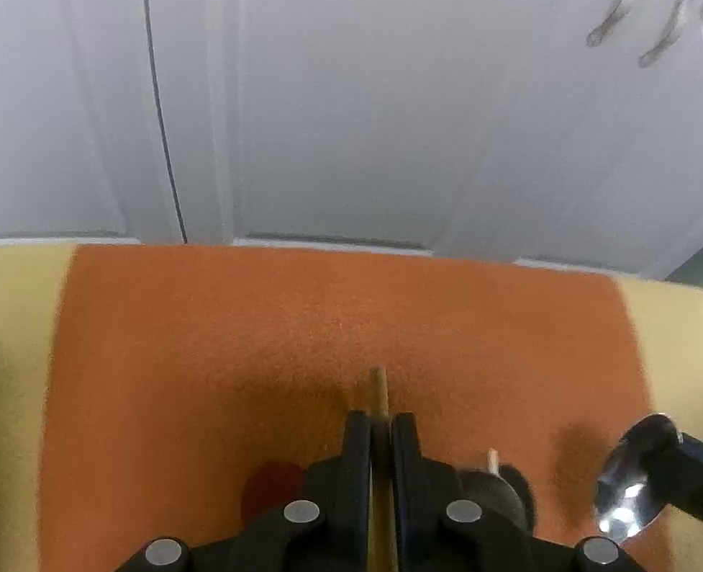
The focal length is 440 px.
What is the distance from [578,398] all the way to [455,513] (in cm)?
12.2

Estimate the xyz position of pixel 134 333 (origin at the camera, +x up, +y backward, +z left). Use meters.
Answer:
(-0.017, -0.153, 0.083)

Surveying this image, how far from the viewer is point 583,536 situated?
137mm

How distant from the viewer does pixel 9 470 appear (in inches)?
4.61

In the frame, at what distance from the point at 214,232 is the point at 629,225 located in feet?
2.085

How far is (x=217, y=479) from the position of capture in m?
0.133

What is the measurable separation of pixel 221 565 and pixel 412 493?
41 mm

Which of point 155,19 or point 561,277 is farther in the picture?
point 155,19

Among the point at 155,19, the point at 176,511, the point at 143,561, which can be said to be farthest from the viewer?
the point at 155,19

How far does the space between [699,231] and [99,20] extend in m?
0.914

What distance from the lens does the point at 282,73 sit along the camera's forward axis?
15.56 inches

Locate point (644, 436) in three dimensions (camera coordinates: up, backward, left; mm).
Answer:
(-45, -110, -91)

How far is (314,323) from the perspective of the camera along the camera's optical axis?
16.7cm

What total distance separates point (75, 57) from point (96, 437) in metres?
0.398

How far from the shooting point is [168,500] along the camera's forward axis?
0.126 metres

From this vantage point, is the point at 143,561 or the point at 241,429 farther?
the point at 241,429

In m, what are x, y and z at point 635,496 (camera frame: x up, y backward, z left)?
(-0.064, -0.106, -0.088)

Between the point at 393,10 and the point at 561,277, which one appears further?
the point at 393,10

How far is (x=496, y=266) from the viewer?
0.196 meters

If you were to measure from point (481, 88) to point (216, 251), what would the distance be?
35.2cm

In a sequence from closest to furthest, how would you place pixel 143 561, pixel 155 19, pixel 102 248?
1. pixel 143 561
2. pixel 102 248
3. pixel 155 19

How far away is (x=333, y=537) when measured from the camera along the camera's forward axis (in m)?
0.073

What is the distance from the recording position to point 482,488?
0.406 ft
